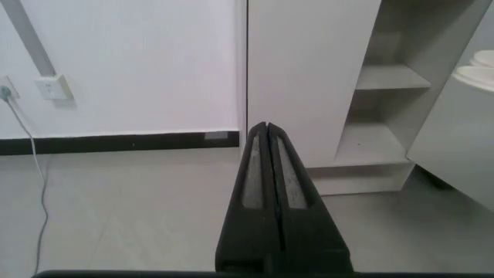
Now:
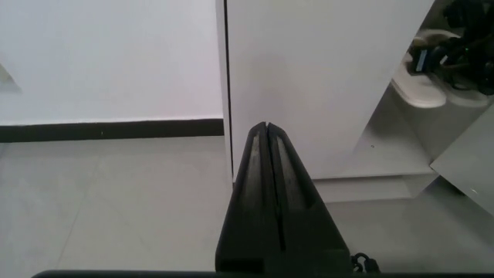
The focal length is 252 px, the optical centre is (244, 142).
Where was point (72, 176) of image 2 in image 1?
[109, 178]
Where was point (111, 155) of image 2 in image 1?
[142, 162]
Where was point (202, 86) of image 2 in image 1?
[220, 102]
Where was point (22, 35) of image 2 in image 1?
[90, 64]
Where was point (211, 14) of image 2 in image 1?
[229, 47]
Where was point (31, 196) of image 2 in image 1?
[75, 194]
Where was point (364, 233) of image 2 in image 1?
[358, 217]
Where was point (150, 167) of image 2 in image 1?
[175, 170]
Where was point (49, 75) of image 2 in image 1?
[102, 94]
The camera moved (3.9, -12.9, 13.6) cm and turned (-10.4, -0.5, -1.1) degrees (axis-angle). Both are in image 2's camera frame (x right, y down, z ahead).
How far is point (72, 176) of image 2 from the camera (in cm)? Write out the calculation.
Match in image 1: (109, 178)
Lens distortion: small
Corrected for the turn = (109, 178) rotated by (10.4, 0.5, 1.1) degrees = (113, 129)
Disparity in y = 129 − 176 = -47 px
Pixels from centre = 129 − 142 = -13 px
Depth = (focal length × move down − pixels from centre × move ahead) / disparity = (252 × (-12.9) − (-13) × 13.6) / (-47) = (-3250.8 − (-176.8)) / (-47) = -3074 / (-47) = 65.4 cm
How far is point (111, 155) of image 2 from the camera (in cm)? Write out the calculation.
Match in image 1: (142, 162)
Lens distortion: small
Corrected for the turn = (142, 162) rotated by (10.4, 0.5, 1.1) degrees = (144, 114)
Disparity in y = 114 − 155 = -41 px
Pixels from centre = 114 − 142 = -28 px
Depth = (focal length × move down − pixels from centre × move ahead) / disparity = (252 × (-12.9) − (-28) × 13.6) / (-41) = (-3250.8 − (-380.8)) / (-41) = -2870 / (-41) = 70.0 cm
